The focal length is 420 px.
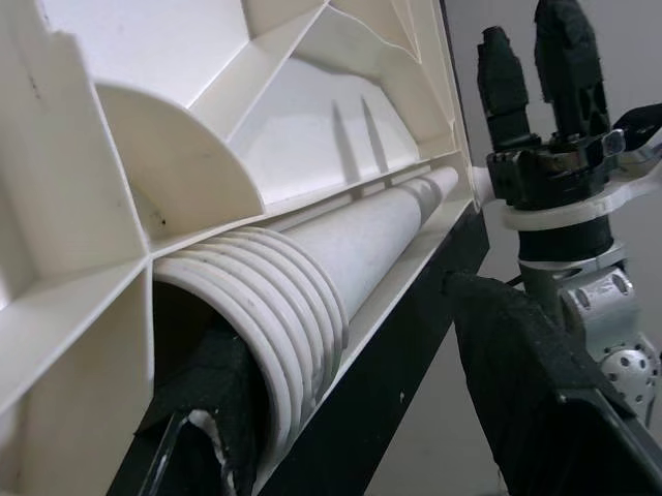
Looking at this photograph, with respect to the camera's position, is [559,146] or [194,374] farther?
[559,146]

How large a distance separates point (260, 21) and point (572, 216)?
0.565 feet

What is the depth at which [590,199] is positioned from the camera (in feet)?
0.68

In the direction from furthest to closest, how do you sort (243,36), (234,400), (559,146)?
1. (559,146)
2. (243,36)
3. (234,400)

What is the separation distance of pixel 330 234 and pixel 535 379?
0.276ft

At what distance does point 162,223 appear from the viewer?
106mm

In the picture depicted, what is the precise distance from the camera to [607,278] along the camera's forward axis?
22.6 centimetres

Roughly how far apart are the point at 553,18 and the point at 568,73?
0.080ft

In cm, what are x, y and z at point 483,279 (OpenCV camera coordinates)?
(3.1, 0.6, 9.0)

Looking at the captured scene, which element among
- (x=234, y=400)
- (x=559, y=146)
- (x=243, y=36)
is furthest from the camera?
(x=559, y=146)

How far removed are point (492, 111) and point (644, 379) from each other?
0.17 meters

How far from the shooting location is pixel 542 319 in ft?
0.24

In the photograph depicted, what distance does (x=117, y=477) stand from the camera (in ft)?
0.19

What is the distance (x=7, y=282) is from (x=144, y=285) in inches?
1.36

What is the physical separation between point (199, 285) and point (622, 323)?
0.24 metres

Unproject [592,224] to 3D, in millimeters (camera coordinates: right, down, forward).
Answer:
(130, -13, 216)

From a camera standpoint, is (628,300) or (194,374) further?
(628,300)

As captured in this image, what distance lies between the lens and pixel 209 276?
0.238 ft

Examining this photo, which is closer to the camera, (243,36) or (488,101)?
(243,36)

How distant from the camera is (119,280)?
2.63 inches

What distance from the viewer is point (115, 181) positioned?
71 mm

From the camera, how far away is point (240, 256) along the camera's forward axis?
0.08 metres

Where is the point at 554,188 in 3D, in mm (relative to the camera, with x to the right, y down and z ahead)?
(110, -32, 214)
